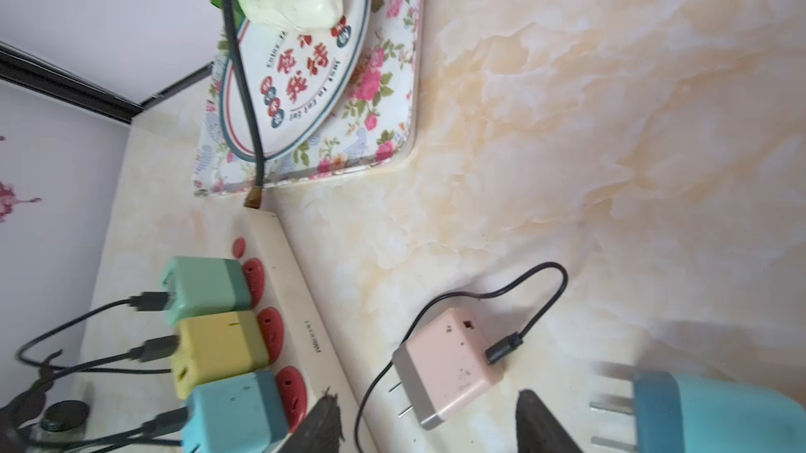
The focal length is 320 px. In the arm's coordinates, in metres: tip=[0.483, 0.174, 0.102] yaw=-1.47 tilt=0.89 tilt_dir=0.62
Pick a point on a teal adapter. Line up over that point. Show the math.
Teal adapter: pixel (725, 449)
Spot straight below the gripper: (518, 377)
Offset right in the picture ≈ 0.076 m
Offset up in the picture ≈ -0.013 m
Picture right, in the arm's axes = (cos(yaw), sin(yaw)) = (cos(-1.47), sin(-1.47)) = (0.101, -0.995)
Picture up, in the arm's axes = (-sin(yaw), cos(yaw)) = (0.995, 0.101)
Move = offset right * picture right + offset up * picture up = 0.076 * (0.101, -0.995) + (-0.013) * (0.995, 0.101) = (-0.005, -0.077) m
Goal = tip + move = (0.483, 0.174) + (-0.005, -0.077) = (0.478, 0.097) m
Distance to move = sqrt((-0.005)^2 + (-0.077)^2) = 0.077 m
Lined up before the move (within 0.02 m)? 0.077 >= 0.02, so no
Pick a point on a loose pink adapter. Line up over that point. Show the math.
Loose pink adapter: pixel (447, 365)
Spot straight below the gripper: (518, 377)
Offset right in the picture ≈ -0.028 m
Offset up in the picture ≈ 0.006 m
Picture right, in the arm's axes = (cos(yaw), sin(yaw)) = (cos(-1.47), sin(-1.47)) = (0.101, -0.995)
Picture up, in the arm's axes = (-sin(yaw), cos(yaw)) = (0.995, 0.101)
Move = offset right * picture right + offset up * picture up = -0.028 * (0.101, -0.995) + 0.006 * (0.995, 0.101) = (0.003, 0.028) m
Goal = tip + move = (0.483, 0.174) + (0.003, 0.028) = (0.486, 0.202) m
Distance to move = sqrt(0.003^2 + 0.028^2) = 0.028 m
Lined up before the move (within 0.02 m)? 0.028 >= 0.02, so no
